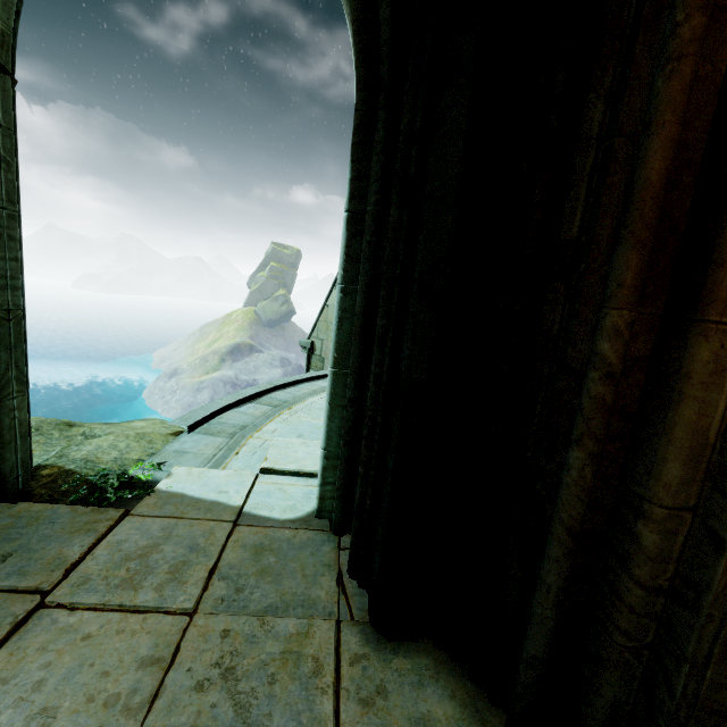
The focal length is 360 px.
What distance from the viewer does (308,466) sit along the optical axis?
3.71 metres

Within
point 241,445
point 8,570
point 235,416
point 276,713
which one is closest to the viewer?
point 276,713

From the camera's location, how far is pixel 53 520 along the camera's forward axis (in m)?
2.53

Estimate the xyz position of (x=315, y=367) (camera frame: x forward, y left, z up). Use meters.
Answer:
(8.83, 1.17, -0.10)

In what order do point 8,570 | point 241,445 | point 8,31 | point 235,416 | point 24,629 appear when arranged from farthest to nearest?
point 235,416, point 241,445, point 8,31, point 8,570, point 24,629

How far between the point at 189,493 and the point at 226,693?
1.74 m

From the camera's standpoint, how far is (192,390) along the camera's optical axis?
153 ft

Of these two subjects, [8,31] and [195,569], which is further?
[8,31]

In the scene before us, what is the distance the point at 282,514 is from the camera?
2.99m

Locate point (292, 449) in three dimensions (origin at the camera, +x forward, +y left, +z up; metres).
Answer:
(4.06, 0.79, -0.96)

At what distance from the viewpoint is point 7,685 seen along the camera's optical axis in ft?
5.14

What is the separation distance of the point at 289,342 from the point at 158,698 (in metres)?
70.9

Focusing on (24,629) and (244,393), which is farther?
(244,393)

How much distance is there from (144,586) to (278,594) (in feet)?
2.53

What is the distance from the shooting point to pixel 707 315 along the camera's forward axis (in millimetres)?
1105

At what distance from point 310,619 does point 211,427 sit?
3.09 meters

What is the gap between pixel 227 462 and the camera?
3.73 metres

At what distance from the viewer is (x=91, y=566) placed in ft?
7.26

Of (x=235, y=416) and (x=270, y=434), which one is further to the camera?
(x=235, y=416)

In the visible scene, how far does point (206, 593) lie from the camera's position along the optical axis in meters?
2.14

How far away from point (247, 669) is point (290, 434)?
3001 millimetres

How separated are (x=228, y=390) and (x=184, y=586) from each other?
47.7 metres

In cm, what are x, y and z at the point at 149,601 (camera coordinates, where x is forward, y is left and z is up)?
(202, 119, -132)
